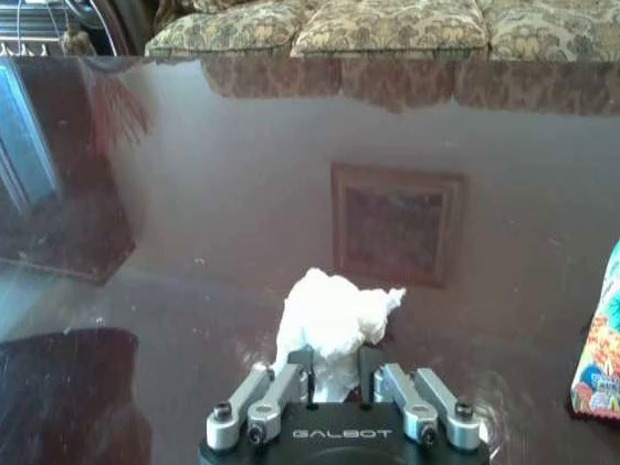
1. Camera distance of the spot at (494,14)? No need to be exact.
Approx. 109 centimeters.
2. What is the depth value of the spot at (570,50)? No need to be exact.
Approx. 89 centimeters.
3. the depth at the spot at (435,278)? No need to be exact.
Approx. 31 centimeters.
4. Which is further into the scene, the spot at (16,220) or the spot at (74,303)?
The spot at (16,220).
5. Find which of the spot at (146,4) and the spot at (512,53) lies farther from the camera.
The spot at (146,4).
